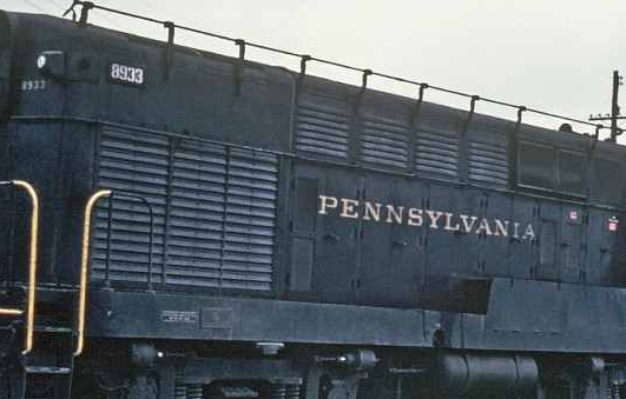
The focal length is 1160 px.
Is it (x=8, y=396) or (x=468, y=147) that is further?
(x=468, y=147)

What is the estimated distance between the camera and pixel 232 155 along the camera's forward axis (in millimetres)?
10050

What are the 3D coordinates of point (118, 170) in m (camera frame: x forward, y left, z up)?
(9.34, 1.54, 0.23)

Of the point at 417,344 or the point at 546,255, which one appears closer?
the point at 417,344

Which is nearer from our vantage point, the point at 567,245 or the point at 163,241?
the point at 163,241

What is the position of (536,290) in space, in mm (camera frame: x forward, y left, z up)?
(11752, -2294, -930)

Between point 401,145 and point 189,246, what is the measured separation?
272 cm

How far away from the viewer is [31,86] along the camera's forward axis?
9.38 meters

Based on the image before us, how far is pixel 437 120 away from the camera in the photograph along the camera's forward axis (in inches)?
462

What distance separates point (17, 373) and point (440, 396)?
4.60m

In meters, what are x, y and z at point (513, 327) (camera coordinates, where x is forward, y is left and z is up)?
(11.55, -2.02, -1.29)

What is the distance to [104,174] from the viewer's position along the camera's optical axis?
9.25 m

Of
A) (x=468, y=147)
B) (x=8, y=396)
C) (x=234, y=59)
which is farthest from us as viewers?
(x=468, y=147)

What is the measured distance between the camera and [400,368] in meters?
11.0

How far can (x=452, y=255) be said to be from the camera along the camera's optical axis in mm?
11865

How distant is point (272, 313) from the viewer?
965 cm

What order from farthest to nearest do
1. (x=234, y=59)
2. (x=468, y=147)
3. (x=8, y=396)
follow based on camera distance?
(x=468, y=147) → (x=234, y=59) → (x=8, y=396)

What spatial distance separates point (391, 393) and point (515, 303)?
5.21ft

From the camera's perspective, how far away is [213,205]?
389 inches

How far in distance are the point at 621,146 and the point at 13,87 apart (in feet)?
24.6

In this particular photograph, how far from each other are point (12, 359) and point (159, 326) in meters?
1.16

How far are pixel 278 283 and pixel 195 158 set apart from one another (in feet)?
4.59

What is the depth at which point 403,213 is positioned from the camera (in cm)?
1139
